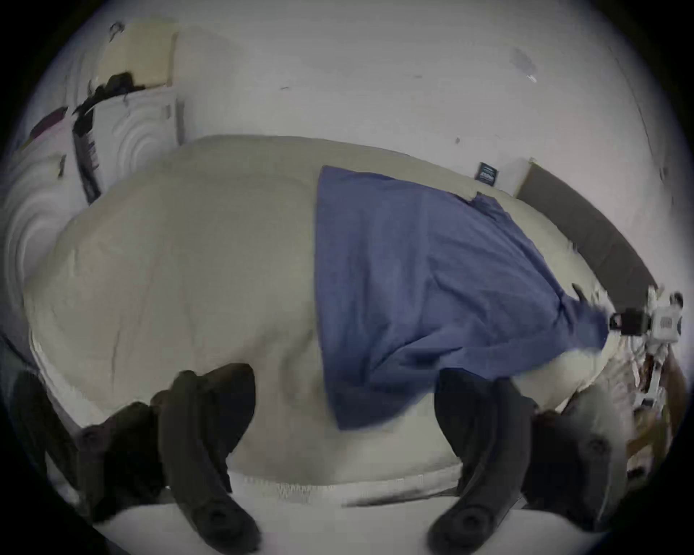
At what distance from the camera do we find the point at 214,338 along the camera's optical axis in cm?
14.5

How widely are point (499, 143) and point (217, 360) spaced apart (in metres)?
1.572

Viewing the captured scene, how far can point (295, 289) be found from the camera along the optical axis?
19.3 cm

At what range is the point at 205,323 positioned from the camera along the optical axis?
151 mm

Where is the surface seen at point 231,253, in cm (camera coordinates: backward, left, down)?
(-20.5, 12.9, -2.8)

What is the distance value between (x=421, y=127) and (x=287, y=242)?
110.5 cm

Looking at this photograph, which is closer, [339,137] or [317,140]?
[317,140]

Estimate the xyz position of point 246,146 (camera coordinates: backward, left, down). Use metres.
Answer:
(-0.501, 0.312, -0.409)

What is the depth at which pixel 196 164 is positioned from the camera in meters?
0.373

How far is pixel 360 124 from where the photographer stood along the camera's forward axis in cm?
86.9

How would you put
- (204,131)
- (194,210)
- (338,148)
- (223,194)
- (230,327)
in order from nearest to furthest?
1. (230,327)
2. (194,210)
3. (223,194)
4. (338,148)
5. (204,131)

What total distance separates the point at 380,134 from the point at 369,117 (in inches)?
4.45

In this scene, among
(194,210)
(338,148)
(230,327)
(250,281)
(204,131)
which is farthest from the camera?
(204,131)

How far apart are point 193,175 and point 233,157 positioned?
13.0cm

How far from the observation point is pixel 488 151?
2.997ft

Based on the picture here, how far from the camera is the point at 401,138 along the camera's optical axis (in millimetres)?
920

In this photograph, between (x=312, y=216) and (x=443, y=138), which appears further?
(x=443, y=138)

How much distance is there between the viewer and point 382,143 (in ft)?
3.106

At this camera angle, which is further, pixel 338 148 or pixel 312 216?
pixel 338 148

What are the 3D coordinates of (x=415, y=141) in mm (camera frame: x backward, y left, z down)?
(-926, -372, -753)

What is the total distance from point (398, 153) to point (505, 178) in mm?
912

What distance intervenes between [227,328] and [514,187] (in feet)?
5.716

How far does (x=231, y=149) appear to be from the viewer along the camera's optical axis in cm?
47.6
